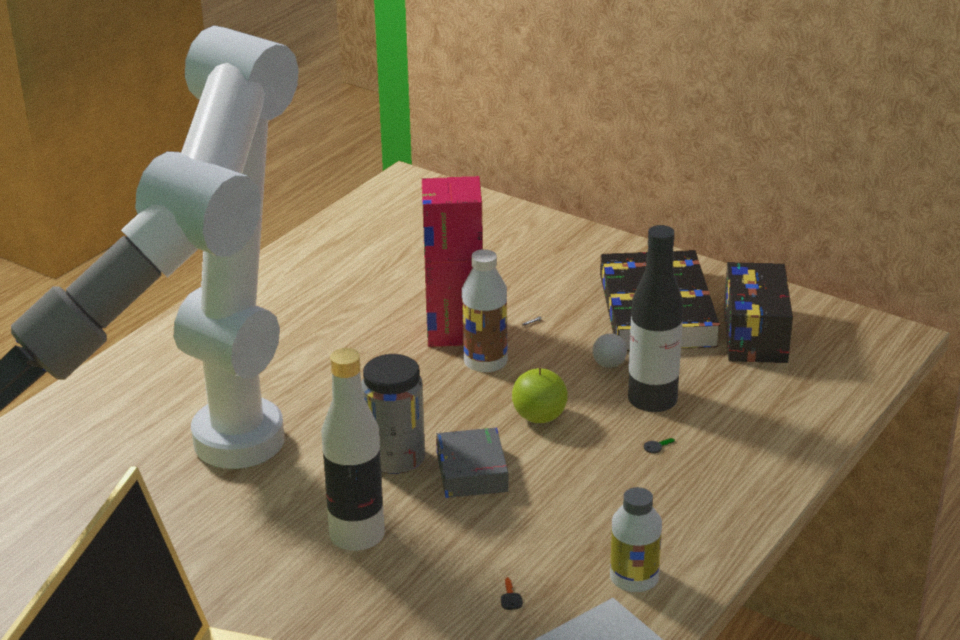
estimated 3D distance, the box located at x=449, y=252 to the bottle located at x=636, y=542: 0.51m
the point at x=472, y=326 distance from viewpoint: 2.04m
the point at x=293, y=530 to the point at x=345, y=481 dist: 0.12m
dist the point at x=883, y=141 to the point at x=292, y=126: 2.23m
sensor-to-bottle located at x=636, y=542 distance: 1.69m
